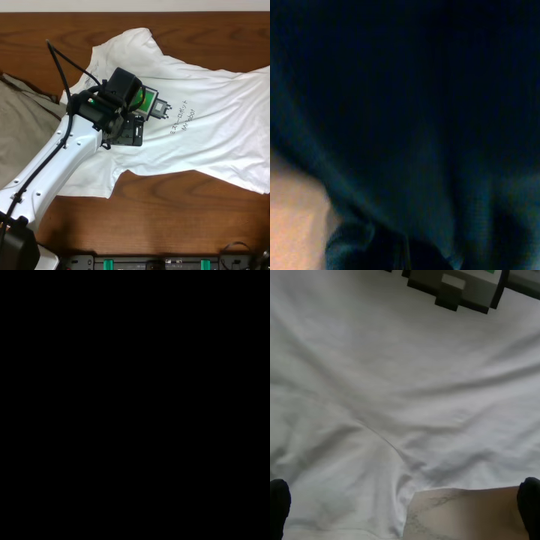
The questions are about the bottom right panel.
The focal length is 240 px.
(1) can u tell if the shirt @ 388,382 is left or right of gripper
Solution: Left.
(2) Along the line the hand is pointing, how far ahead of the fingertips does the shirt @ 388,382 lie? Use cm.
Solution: 13.0 cm.
